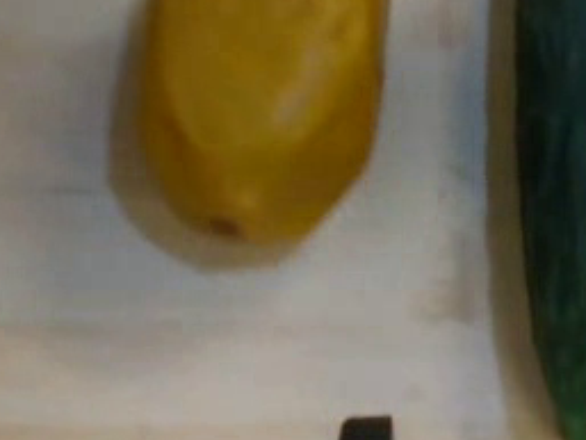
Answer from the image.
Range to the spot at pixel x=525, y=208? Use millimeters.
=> Roughly 314 mm.
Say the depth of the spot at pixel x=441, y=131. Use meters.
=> Roughly 0.343 m.
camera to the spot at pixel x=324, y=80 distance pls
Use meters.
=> Roughly 0.290 m.
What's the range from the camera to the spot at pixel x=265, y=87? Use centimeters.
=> Roughly 28.7 cm.
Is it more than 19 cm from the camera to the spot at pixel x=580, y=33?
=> Yes.
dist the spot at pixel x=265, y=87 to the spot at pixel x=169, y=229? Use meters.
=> Roughly 0.061 m.
